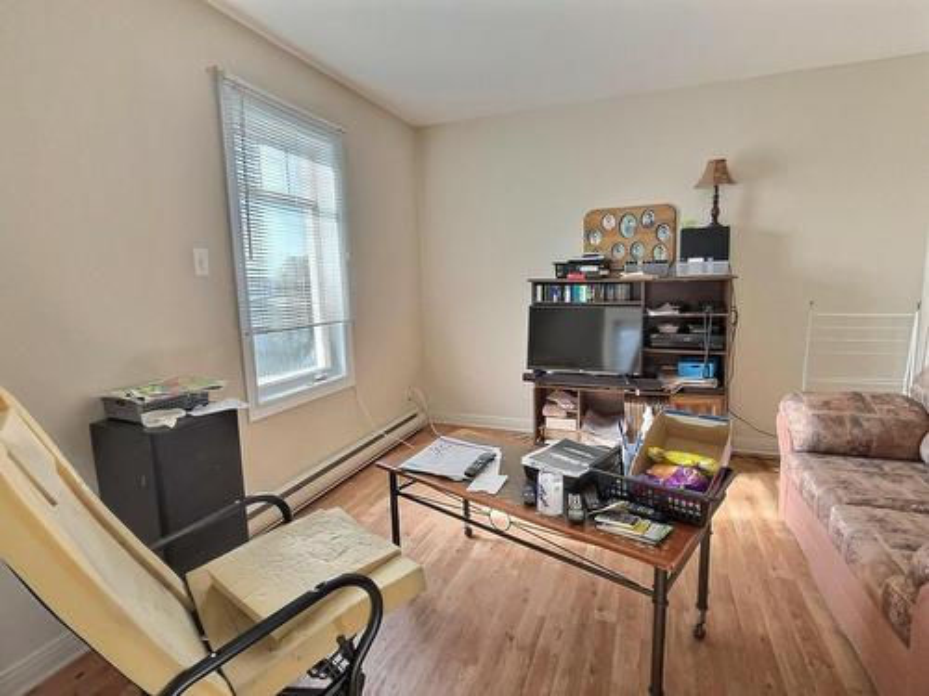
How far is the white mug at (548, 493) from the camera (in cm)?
141.7
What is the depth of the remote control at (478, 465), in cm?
176.9
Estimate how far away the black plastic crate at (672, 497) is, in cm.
136.4
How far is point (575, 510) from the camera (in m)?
1.37
